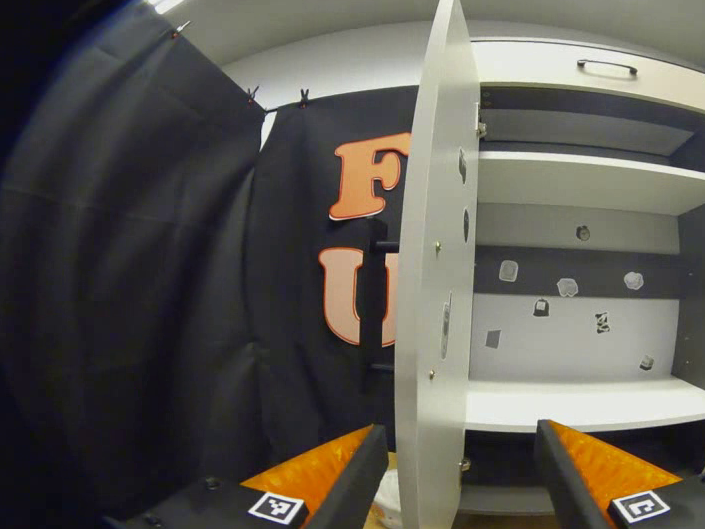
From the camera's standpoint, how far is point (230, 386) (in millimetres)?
900

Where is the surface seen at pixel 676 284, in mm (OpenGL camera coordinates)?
(734, -43, -453)

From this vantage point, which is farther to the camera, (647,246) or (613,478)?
(647,246)

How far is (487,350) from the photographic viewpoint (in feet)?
2.176

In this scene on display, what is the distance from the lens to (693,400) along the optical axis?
26.0 cm

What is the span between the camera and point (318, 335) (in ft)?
3.370

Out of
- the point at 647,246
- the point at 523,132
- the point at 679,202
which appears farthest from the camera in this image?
the point at 523,132

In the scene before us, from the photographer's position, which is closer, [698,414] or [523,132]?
[698,414]

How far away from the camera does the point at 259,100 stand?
1.369 meters

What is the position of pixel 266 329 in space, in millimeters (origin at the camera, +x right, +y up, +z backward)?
(-298, -233, -1028)

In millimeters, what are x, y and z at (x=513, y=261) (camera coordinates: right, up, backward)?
(360, 11, -654)

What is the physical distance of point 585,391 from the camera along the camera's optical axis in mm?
448

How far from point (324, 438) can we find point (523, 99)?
4.224 ft

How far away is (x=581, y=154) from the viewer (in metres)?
0.617

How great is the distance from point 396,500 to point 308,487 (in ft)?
1.763

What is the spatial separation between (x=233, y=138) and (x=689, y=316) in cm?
151.7

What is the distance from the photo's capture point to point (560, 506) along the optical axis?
0.064 m

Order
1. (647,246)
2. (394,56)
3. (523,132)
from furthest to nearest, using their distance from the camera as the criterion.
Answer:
(394,56), (523,132), (647,246)

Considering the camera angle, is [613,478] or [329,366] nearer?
[613,478]

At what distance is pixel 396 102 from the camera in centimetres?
106.9

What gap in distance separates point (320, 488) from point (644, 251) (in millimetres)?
802

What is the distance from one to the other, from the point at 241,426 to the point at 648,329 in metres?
1.215

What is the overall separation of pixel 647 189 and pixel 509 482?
0.731 metres
